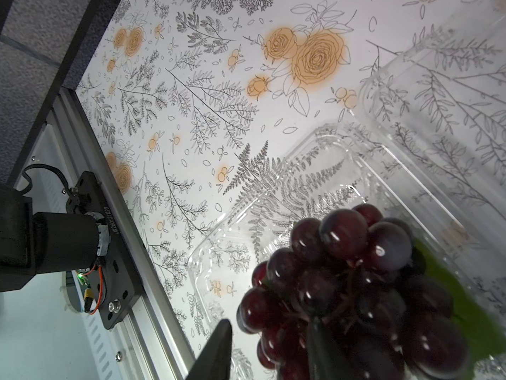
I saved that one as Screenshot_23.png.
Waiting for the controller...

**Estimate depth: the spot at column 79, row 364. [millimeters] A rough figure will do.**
About 310 mm

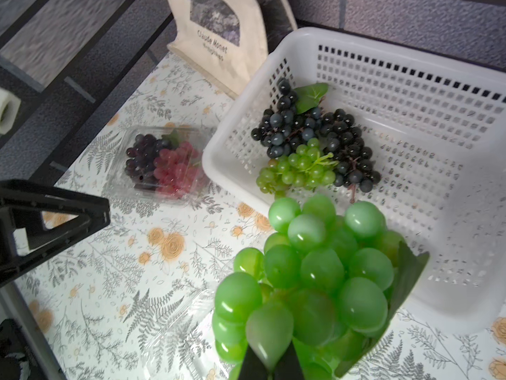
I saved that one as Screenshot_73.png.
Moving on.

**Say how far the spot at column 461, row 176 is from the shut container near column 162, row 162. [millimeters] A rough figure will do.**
About 448 mm

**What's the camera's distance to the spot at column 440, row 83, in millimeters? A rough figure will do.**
About 295 mm

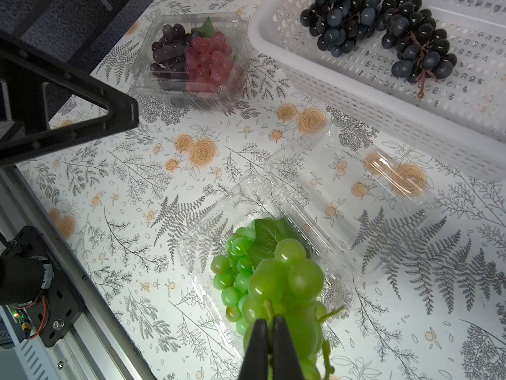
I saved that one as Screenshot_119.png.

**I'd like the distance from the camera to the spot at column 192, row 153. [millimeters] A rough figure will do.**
About 386 mm

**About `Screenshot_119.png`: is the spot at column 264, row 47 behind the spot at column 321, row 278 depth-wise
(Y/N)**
Y

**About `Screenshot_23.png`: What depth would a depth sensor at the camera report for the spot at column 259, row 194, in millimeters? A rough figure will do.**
About 202 mm

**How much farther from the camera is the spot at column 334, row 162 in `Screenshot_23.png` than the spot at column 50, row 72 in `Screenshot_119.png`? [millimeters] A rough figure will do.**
51 mm

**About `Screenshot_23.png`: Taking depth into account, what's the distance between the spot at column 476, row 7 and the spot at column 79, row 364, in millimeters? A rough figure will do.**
About 503 mm

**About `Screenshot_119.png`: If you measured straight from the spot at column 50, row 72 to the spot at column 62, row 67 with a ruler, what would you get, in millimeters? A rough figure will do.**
About 6 mm

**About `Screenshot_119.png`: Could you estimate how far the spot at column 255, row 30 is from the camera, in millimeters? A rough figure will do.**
About 281 mm

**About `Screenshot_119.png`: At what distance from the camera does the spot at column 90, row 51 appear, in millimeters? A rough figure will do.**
About 561 mm

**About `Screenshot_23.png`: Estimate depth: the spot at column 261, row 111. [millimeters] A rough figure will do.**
About 212 mm

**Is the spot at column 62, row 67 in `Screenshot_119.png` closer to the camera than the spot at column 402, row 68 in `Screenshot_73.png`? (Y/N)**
Y

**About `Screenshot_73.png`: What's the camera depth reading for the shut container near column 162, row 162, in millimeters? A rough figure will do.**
About 401 mm

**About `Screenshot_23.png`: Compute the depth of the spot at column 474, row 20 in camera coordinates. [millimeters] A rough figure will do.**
About 139 mm

